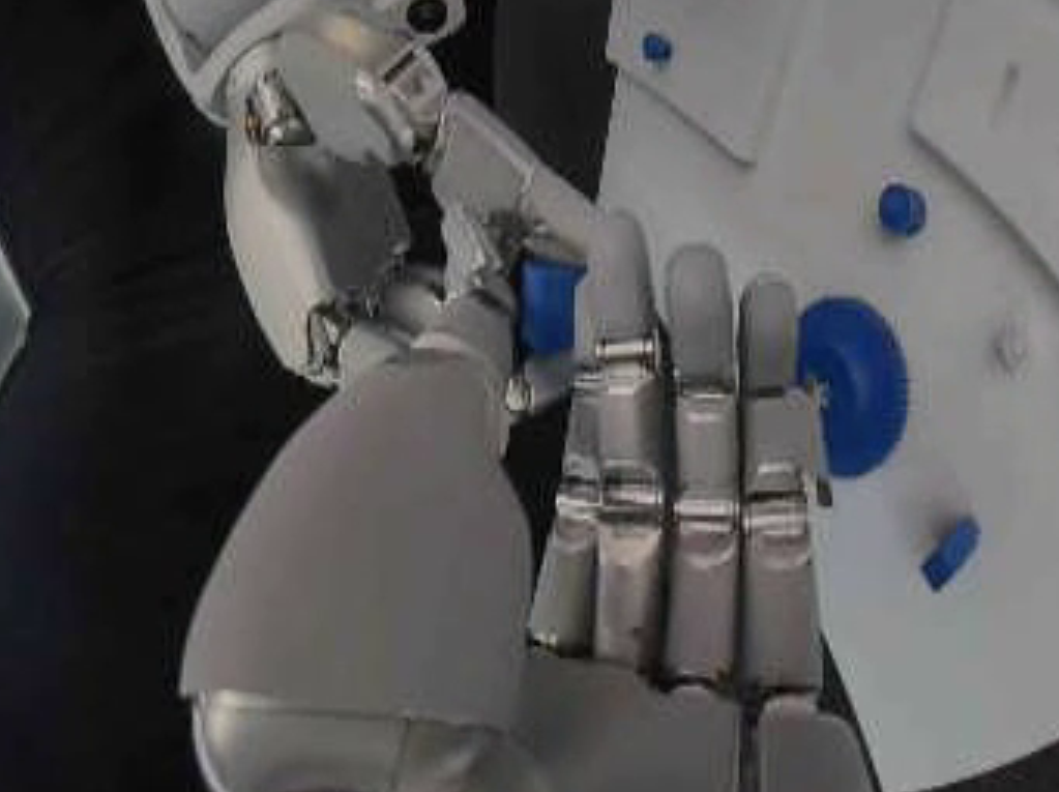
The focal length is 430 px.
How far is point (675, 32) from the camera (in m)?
0.19
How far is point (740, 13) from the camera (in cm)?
14.4
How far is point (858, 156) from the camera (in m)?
0.12
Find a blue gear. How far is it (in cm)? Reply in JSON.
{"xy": [849, 389], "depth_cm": 13.2}
